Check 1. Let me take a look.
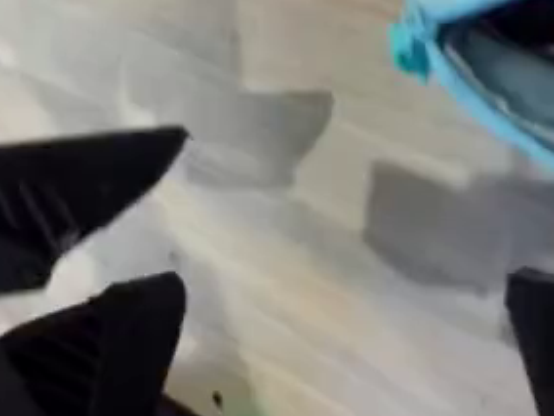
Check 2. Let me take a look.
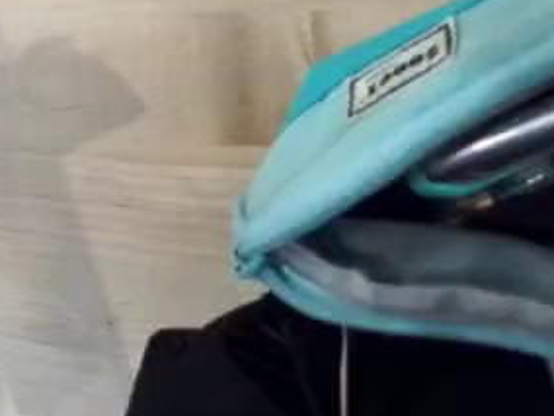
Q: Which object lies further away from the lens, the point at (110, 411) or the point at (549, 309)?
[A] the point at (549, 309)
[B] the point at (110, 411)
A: [B]
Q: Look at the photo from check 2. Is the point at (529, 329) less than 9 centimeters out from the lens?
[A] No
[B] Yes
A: [A]
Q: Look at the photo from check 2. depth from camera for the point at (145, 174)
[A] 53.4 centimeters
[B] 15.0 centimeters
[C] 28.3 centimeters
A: [C]
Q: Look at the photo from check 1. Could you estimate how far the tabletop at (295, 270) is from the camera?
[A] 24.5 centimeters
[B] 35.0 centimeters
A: [B]
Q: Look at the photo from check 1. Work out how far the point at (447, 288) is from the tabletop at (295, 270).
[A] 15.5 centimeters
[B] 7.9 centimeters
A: [B]
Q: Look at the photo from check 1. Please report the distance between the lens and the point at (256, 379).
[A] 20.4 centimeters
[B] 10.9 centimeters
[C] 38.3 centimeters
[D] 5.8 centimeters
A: [C]
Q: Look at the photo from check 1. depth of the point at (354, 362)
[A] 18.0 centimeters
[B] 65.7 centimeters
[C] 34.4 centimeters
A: [C]
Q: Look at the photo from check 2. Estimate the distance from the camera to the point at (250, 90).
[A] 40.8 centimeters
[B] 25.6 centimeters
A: [B]
